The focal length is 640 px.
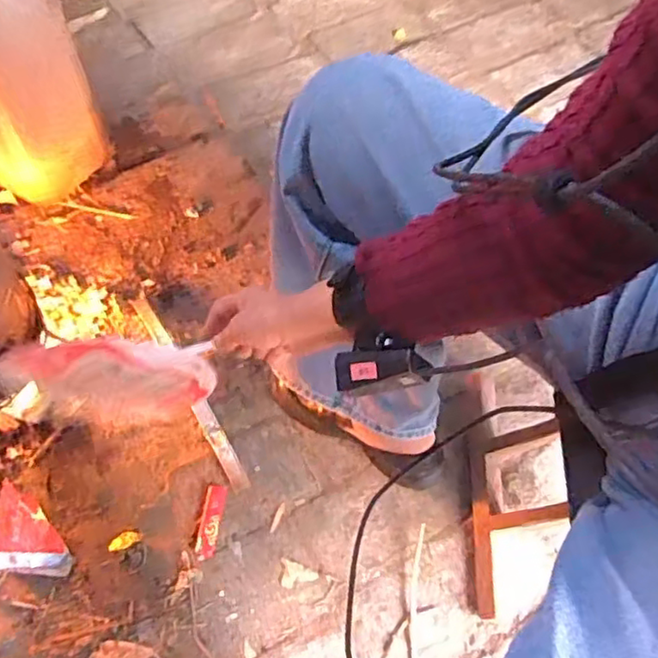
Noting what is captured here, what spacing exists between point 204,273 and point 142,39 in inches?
22.37

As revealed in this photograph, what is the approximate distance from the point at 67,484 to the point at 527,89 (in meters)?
1.067

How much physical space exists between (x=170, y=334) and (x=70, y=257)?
22.2 cm

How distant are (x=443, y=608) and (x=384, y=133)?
547 millimetres

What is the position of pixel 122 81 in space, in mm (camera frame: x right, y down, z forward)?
(-379, -450, 1173)

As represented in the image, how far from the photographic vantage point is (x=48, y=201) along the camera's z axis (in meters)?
1.004

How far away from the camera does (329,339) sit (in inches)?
20.53

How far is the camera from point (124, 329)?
0.896 metres

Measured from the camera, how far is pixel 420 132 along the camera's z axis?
51.0 cm

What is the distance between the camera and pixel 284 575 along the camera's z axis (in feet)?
2.478

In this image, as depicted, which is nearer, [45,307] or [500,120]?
[500,120]

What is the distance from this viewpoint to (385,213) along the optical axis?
522mm

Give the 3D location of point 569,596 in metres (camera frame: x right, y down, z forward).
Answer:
(0.139, 0.155, 0.366)

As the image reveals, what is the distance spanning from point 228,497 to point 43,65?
25.07 inches

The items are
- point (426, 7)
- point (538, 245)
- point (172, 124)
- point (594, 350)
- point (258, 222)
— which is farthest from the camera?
point (426, 7)

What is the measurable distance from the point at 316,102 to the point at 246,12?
91.5 centimetres

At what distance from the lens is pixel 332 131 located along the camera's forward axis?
0.516 m

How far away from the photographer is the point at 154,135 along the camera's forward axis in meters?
1.097

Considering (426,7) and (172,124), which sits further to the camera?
(426,7)

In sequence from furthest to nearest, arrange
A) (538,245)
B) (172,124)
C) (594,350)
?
(172,124) → (594,350) → (538,245)

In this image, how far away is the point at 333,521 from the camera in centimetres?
78.9

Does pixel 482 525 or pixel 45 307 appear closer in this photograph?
pixel 482 525

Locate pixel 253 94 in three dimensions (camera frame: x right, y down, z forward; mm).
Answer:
(-138, -421, 1175)
